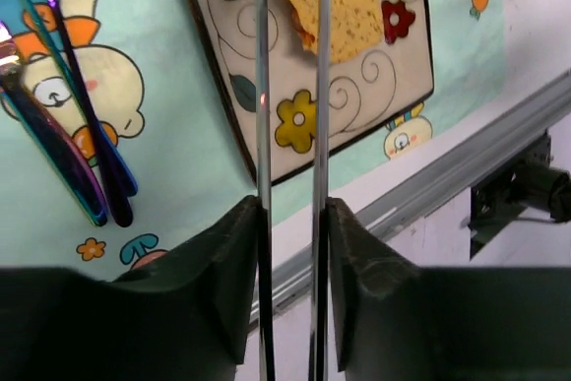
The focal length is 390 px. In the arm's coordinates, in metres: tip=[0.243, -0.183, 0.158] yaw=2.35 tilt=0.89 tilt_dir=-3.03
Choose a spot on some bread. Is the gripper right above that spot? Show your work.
Bread: at (355, 1)
Spot straight below the gripper: (171, 147)
Error right in the picture ≈ 0.130 m
Error up in the picture ≈ 0.101 m
Picture right, in the arm's axes = (cos(yaw), sin(yaw)) = (cos(2.35), sin(2.35)) = (-0.703, 0.711)
Picture up, in the arm's axes = (-sin(yaw), cos(yaw)) = (-0.711, -0.703)
Move = error right * picture right + error up * picture up = 0.130 * (-0.703, 0.711) + 0.101 * (-0.711, -0.703) = (-0.163, 0.021) m
Target = tip + move = (0.243, -0.183) + (-0.163, 0.021) = (0.080, -0.162) m
Length of the move = sqrt((-0.163)^2 + 0.021^2) = 0.164 m
Lined up (within 0.02 m)? 0.164 >= 0.02, so no
